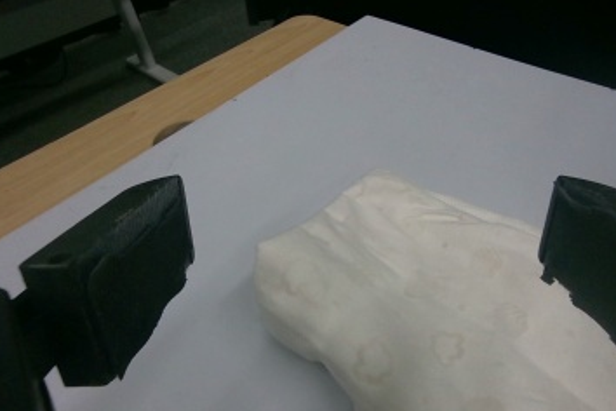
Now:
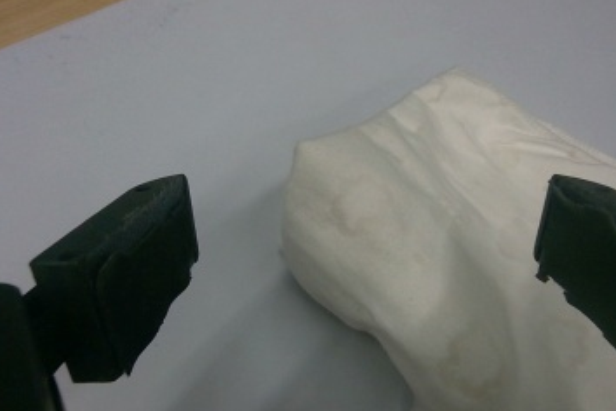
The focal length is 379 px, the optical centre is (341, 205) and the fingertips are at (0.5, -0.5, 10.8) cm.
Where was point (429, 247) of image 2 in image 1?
[344, 296]
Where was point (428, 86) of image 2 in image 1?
[354, 186]
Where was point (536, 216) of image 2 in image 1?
[434, 266]
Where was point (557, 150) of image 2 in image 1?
[451, 216]
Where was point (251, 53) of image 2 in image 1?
[230, 179]
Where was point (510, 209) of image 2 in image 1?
[415, 264]
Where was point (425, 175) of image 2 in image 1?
[346, 249]
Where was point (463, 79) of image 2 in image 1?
[378, 177]
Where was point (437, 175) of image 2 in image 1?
[357, 248]
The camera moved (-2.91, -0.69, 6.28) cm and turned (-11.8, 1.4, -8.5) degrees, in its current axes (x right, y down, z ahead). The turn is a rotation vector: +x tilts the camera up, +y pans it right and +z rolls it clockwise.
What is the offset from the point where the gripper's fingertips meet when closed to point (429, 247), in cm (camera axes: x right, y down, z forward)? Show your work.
In image 1: (344, 296)
Lens distortion: small
Without the rotation = (344, 296) rotated by (11.8, -1.4, 8.5) degrees = (327, 215)
Shift in x = 327 − 429 = -102 px
Pixels from centre = 327 − 341 = -14 px
Depth = (focal length × move right − pixels from centre × move ahead) ÷ shift = (379 × (-2.91) − (-14) × 6.28) ÷ (-102) = (-1102.89 − (-87.92)) ÷ (-102) = -1014.97 ÷ (-102) = 10.0 cm
Right of the camera = (x − centre x) × depth ÷ focal length = (429 − 341) × 10.0 ÷ 379 = 2.3 cm
Down from the camera = (y − centre y) × depth ÷ focal length = (247 − 205) × 10.0 ÷ 379 = 1.1 cm
From the fingertips = (right, down, depth) − fingertips = (2.3, 1.1, 10.0) − (0.5, -0.5, 10.8) = (1.8, 1.6, -0.8) cm
Between the fingers? maybe
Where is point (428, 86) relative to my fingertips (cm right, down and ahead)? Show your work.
In image 1: (354, 186)
Lens distortion: small
Without the rotation = (354, 186) rotated by (11.8, -1.4, 8.5) degrees = (354, 108)
Shift in x = 354 − 428 = -74 px
Pixels from centre = 354 − 341 = 13 px
Depth = (focal length × move right − pixels from centre × move ahead) ÷ shift = (379 × (-2.91) − 13 × 6.28) ÷ (-74) = (-1102.89 − 81.64) ÷ (-74) = -1184.53 ÷ (-74) = 16.0 cm
Right of the camera = (x − centre x) × depth ÷ focal length = (428 − 341) × 16.0 ÷ 379 = 3.7 cm
Down from the camera = (y − centre y) × depth ÷ focal length = (86 − 205) × 16.0 ÷ 379 = -5.0 cm
From the fingertips = (right, down, depth) − fingertips = (3.7, -5.0, 16.0) − (0.5, -0.5, 10.8) = (3.2, -4.5, 5.2) cm
Between the fingers? no
